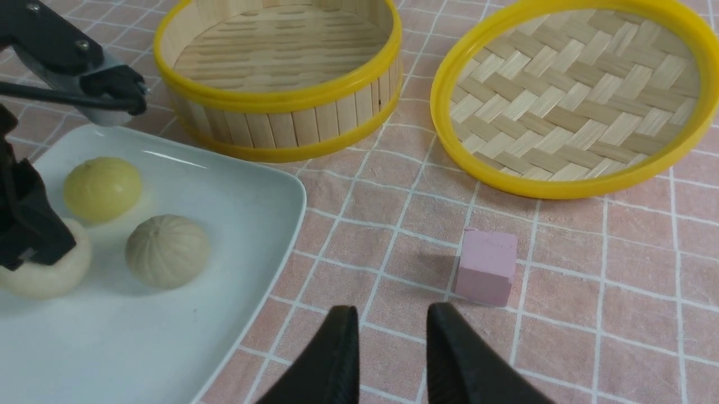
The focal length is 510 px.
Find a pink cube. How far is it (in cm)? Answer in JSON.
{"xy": [487, 258], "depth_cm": 32.2}
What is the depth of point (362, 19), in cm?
52.4
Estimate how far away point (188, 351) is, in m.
0.325
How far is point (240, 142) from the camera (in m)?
0.429
